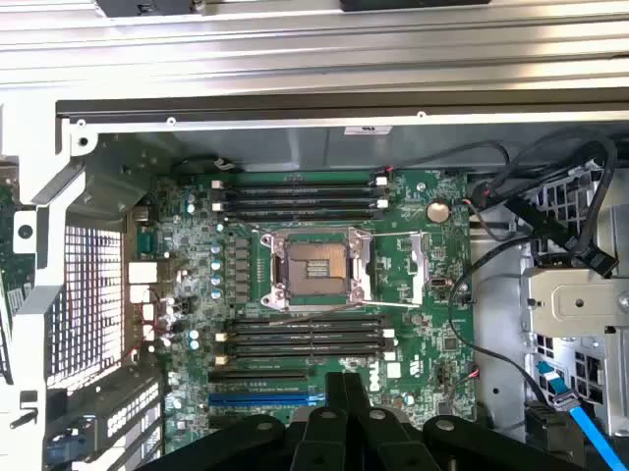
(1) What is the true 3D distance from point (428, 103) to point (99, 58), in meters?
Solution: 0.348
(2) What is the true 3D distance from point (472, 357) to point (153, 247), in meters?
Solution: 0.312
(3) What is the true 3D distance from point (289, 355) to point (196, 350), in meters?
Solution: 0.086
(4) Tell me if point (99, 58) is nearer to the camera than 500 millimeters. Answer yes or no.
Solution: Yes
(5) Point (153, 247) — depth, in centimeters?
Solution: 36.0
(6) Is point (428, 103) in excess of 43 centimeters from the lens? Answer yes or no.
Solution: No
